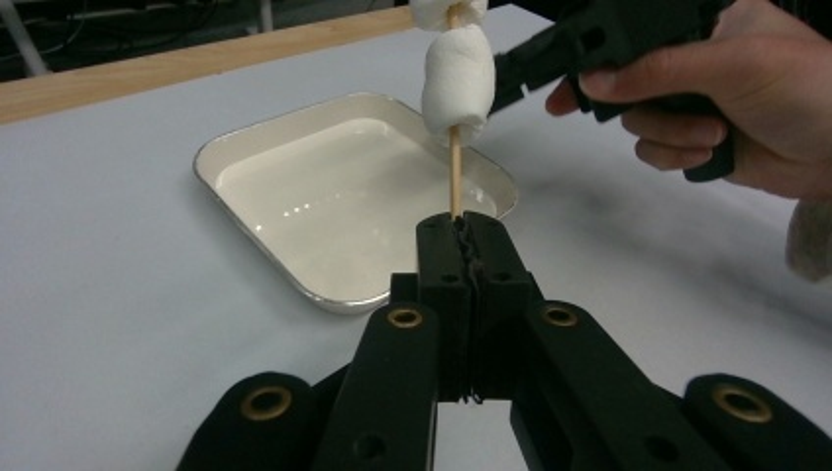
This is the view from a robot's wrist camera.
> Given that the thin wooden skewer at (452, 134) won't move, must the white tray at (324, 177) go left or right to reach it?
right
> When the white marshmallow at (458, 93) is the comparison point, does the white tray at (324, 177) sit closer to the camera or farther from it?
farther
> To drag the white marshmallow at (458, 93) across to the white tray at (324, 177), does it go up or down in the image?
down
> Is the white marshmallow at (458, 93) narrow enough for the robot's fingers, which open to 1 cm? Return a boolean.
false
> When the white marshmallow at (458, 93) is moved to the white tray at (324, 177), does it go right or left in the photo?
left
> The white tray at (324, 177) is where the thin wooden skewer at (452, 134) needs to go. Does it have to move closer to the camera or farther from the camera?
farther
